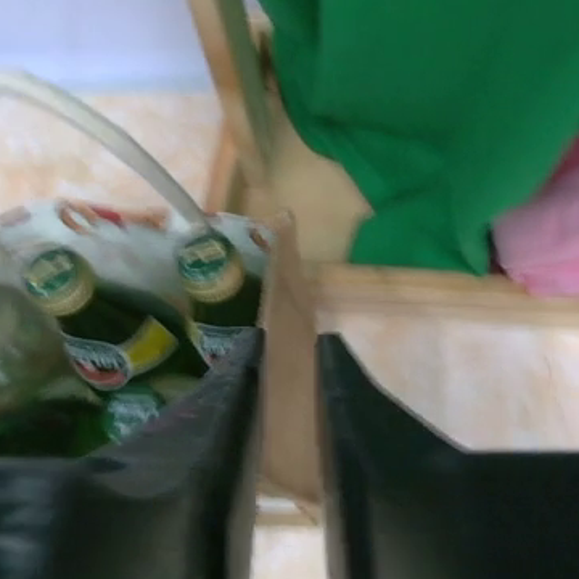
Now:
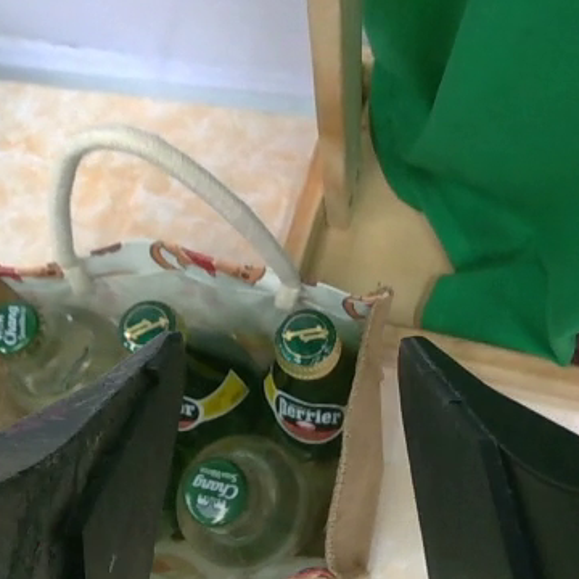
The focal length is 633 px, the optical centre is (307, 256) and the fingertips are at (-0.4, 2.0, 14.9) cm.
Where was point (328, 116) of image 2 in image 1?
[218, 68]
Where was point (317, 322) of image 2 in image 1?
[216, 242]
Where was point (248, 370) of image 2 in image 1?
[175, 322]
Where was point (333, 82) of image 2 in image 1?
[215, 32]
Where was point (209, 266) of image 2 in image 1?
[116, 217]
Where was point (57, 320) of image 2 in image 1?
out of view
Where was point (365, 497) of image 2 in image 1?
[304, 429]
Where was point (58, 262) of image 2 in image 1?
out of view
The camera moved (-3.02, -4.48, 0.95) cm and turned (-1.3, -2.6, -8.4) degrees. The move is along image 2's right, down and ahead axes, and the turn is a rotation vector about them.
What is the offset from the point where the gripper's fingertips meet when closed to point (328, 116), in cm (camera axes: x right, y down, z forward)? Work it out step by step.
Match in image 1: (218, 68)
Lens distortion: small
Corrected for the turn = (218, 68) rotated by (1.3, 2.6, 8.4) degrees = (276, 44)
Parallax in y = 44 - 116 = -72 px
Pixels from centre = 44 - 256 = -212 px
Depth = (focal length × move down - pixels from centre × move ahead) / parallax = (633 × (-4.48) - (-212) × 0.95) / (-72) = (-2835.84 - (-201.4)) / (-72) = -2634.44 / (-72) = 36.6 cm
Right of the camera = (x - centre x) × depth / focal length = (328 - 307) × 36.6 / 633 = 1.2 cm
Down from the camera = (y - centre y) × depth / focal length = (116 - 256) × 36.6 / 633 = -8.1 cm
Offset = (right, down, depth) - fingertips = (1.2, -8.1, 36.6) - (-0.4, 2.0, 14.9) = (1.6, -10.1, 21.7) cm
Is that point where the fingertips would close? no
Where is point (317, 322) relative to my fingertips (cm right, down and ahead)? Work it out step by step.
Match in image 1: (216, 242)
Lens distortion: small
Corrected for the turn = (216, 242) rotated by (1.3, 2.6, 8.4) degrees = (249, 217)
Parallax in y = 217 - 322 = -105 px
Pixels from centre = 217 - 256 = -39 px
Depth = (focal length × move down - pixels from centre × move ahead) / parallax = (633 × (-4.48) - (-39) × 0.95) / (-105) = (-2835.84 - (-37.05)) / (-105) = -2798.79 / (-105) = 26.7 cm
Right of the camera = (x - centre x) × depth / focal length = (317 - 307) × 26.7 / 633 = 0.4 cm
Down from the camera = (y - centre y) × depth / focal length = (322 - 256) × 26.7 / 633 = 2.8 cm
Offset = (right, down, depth) - fingertips = (0.4, 2.8, 26.7) - (-0.4, 2.0, 14.9) = (0.8, 0.8, 11.8) cm
Is that point where the fingertips would close? no
